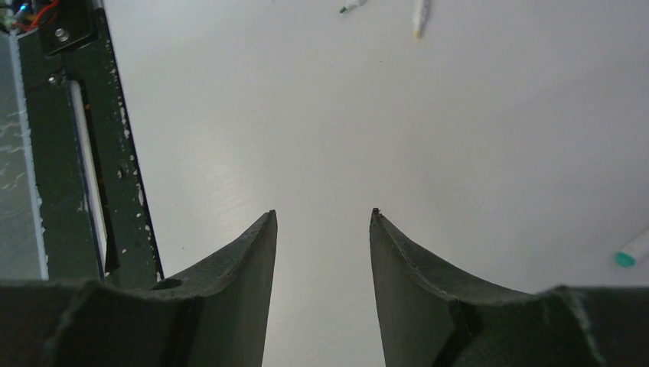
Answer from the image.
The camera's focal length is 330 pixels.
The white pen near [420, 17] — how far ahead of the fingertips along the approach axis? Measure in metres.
Looks like 0.25m.

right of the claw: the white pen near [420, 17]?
yep

